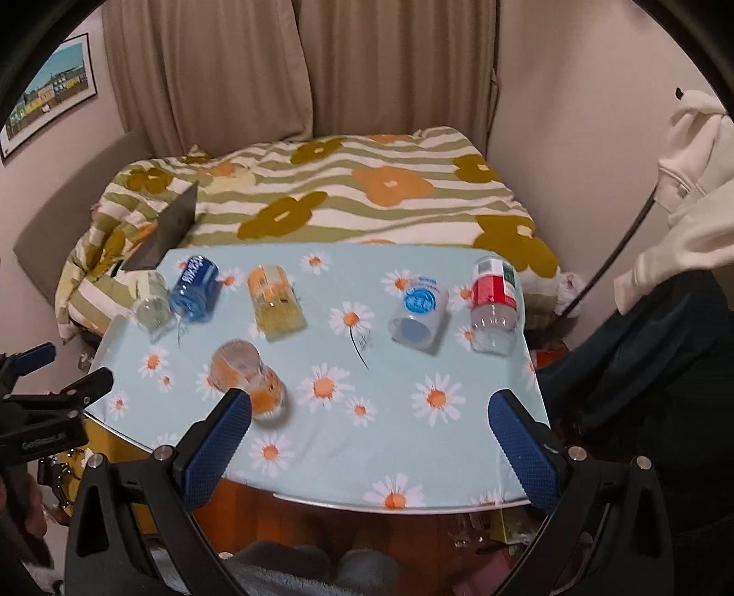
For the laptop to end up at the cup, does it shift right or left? Right
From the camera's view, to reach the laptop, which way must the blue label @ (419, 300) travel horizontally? Left
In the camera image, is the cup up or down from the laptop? Down
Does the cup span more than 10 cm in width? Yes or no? No
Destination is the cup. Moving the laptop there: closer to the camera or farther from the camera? Closer
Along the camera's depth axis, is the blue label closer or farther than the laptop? Closer
